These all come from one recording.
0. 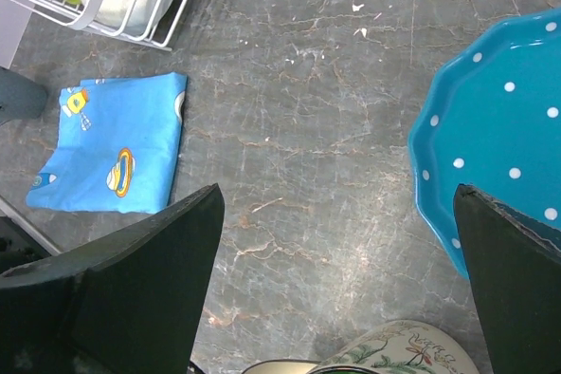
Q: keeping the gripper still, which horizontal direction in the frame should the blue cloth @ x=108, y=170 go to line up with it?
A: right
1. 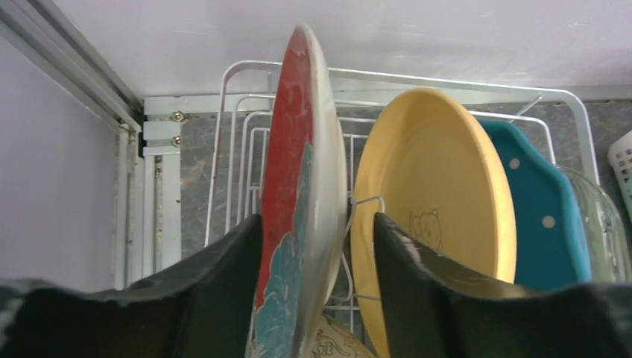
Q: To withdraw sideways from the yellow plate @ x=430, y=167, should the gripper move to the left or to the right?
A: left
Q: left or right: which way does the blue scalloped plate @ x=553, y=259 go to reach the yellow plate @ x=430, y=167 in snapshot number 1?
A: left
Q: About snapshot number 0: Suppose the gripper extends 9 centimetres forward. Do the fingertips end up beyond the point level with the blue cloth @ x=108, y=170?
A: nope
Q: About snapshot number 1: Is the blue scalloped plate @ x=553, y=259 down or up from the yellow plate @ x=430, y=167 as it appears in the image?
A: down
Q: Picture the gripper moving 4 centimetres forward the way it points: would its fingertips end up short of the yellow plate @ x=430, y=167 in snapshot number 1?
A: yep
